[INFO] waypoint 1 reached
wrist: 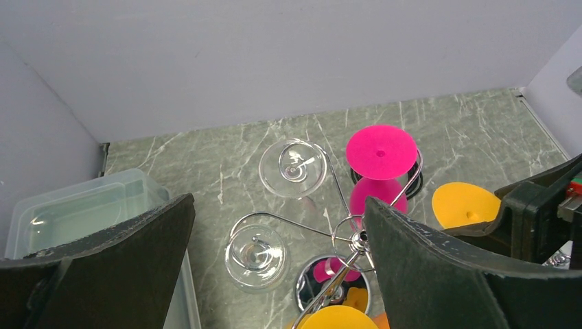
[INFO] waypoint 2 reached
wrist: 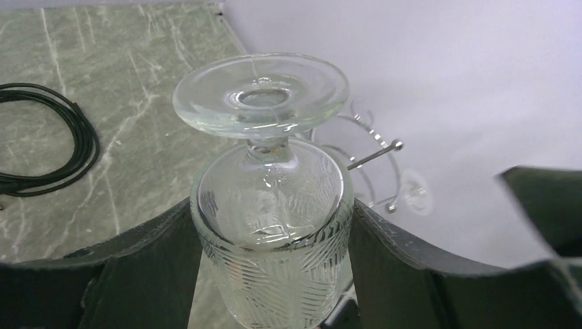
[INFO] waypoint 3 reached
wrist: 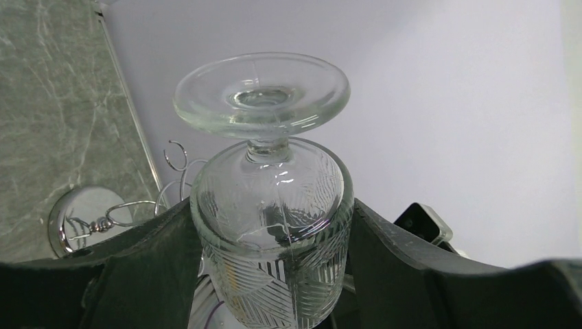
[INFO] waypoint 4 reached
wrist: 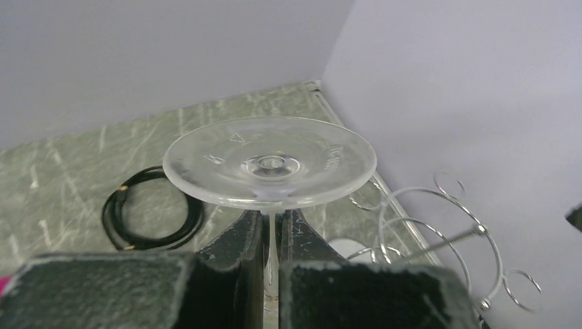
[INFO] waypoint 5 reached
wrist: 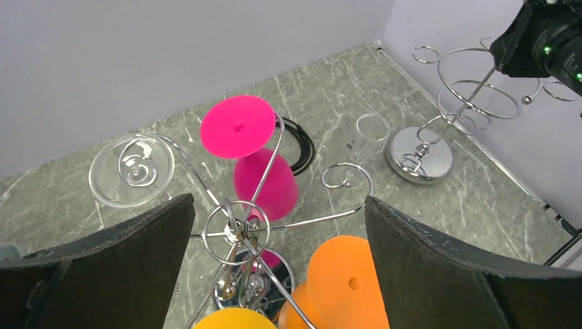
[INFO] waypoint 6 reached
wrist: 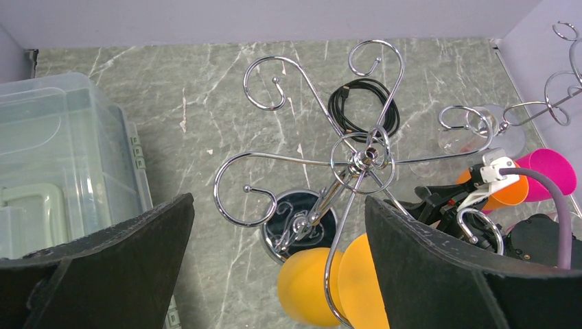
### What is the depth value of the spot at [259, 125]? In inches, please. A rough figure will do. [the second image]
4 inches

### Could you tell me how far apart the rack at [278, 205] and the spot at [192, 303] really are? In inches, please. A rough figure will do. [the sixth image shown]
8 inches

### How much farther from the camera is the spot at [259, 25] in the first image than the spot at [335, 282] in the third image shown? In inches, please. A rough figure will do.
17 inches

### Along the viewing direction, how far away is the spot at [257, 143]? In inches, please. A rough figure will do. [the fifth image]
11 inches

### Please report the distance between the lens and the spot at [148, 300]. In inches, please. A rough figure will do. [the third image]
3 inches

